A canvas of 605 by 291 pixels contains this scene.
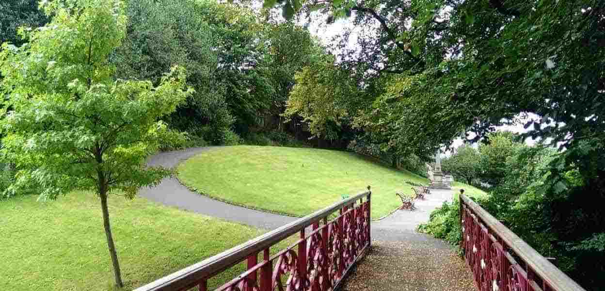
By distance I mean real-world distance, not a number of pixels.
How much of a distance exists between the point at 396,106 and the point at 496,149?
75.0 ft

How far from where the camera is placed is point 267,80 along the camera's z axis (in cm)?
3056

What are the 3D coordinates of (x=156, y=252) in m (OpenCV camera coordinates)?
(-3.39, 2.49, 8.02)

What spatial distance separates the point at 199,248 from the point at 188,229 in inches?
50.3

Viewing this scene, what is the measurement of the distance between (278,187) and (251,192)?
1742 millimetres

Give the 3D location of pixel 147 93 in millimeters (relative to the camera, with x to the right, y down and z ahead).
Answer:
(-3032, -1008, 6723)

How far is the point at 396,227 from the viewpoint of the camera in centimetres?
1030

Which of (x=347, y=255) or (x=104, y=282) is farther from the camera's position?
(x=104, y=282)

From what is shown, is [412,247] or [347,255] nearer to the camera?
[347,255]

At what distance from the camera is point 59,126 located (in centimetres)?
622

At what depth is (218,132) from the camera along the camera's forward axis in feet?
81.0

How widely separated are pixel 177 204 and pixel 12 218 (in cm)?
438

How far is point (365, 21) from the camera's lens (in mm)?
9148

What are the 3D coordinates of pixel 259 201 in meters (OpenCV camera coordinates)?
(-1.62, 2.11, 13.01)

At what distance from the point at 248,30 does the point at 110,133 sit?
514 centimetres

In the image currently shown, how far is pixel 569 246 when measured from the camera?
411 cm

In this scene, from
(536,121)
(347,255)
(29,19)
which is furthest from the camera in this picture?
(29,19)

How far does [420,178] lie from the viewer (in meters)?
27.9

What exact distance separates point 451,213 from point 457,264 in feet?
11.3

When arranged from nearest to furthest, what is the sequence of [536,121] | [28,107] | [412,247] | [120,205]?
[536,121], [28,107], [412,247], [120,205]

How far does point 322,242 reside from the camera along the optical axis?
3633 millimetres

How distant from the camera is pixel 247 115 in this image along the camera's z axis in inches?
1169

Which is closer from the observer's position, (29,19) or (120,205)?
(120,205)
